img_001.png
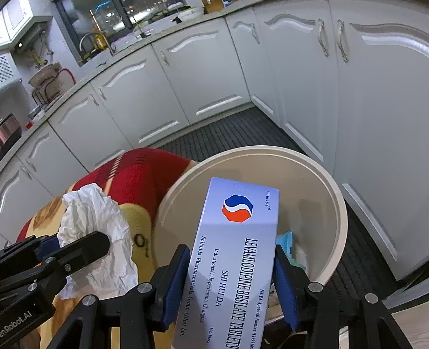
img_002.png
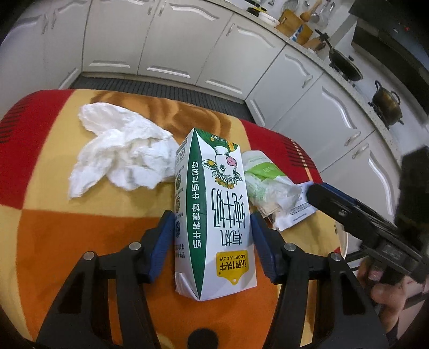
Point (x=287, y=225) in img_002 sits 15 centimetres from the camera.
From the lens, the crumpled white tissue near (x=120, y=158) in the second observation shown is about 12 centimetres away.
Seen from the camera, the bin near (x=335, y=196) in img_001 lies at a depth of 21 centimetres.
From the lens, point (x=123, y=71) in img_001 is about 102 centimetres away.
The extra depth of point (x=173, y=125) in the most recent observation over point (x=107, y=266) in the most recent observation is 12 centimetres.
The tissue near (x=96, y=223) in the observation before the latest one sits 12 centimetres from the camera.
